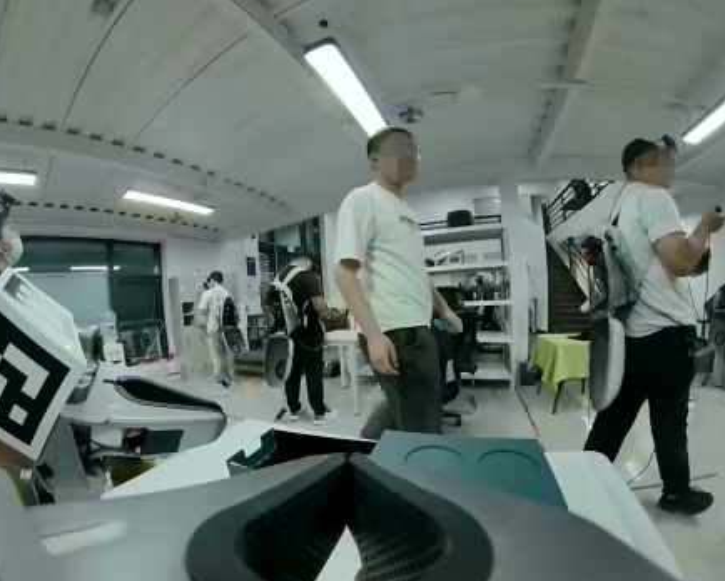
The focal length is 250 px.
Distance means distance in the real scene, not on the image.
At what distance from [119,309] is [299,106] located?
173.75 inches

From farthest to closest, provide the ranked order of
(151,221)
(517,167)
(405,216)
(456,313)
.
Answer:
(151,221)
(517,167)
(456,313)
(405,216)

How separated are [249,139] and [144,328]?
380.3cm

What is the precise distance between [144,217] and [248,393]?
358.1 cm

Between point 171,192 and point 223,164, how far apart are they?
1.091m

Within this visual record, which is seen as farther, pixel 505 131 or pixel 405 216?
pixel 505 131

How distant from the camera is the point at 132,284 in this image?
12.054ft

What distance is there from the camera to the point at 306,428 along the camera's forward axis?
1.997 m

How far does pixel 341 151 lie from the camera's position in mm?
2898

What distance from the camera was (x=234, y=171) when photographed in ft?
9.680

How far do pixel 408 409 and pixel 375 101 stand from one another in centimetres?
205.1

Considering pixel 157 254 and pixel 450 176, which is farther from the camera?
pixel 157 254

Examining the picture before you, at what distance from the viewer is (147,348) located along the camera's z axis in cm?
368.4

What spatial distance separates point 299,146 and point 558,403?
3852 mm

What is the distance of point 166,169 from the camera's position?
2.336 m

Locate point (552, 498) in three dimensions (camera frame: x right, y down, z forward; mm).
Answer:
(206, 208, 173)

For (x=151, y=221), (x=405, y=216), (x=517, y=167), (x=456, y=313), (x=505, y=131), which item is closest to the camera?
(x=405, y=216)

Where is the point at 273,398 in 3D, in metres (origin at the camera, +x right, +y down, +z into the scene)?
(-1.113, 1.311, 2.806)

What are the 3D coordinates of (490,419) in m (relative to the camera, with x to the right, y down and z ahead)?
(1.139, 1.095, 1.883)

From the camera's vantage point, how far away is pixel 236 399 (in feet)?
9.027

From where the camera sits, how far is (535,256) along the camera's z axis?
4493 millimetres

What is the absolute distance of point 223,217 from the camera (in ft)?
14.290

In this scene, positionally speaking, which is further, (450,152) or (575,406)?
(450,152)
